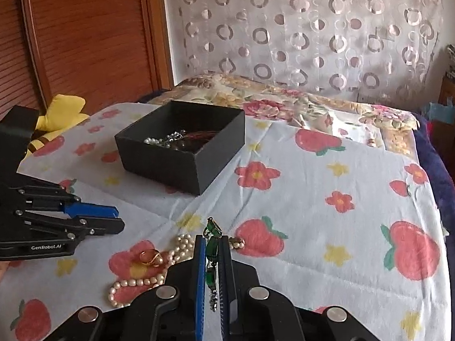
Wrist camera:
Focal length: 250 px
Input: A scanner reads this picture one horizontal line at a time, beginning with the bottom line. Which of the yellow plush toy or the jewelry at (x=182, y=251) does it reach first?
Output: the jewelry
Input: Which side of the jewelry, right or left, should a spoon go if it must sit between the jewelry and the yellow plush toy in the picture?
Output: left
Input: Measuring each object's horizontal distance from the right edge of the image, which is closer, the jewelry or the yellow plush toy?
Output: the jewelry
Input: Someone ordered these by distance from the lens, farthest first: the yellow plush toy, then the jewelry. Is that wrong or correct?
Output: correct
